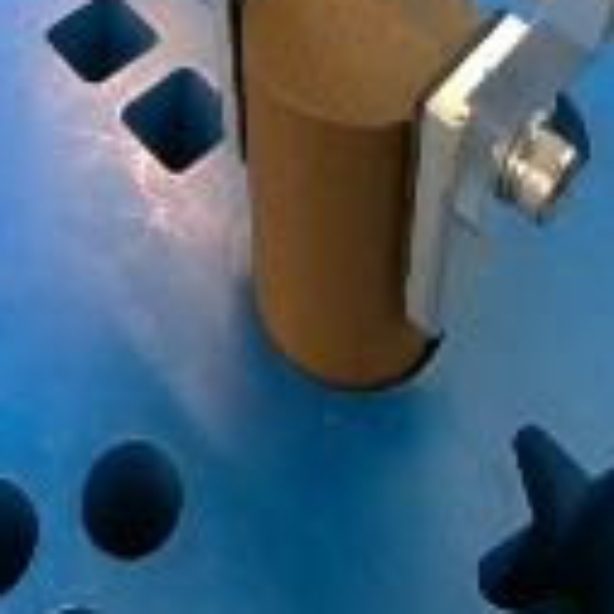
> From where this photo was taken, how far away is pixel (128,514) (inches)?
6.0 inches
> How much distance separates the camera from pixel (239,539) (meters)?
0.136 meters
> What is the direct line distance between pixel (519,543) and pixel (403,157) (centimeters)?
6.7 centimeters
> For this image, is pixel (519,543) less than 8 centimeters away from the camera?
no
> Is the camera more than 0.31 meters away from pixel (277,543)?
no
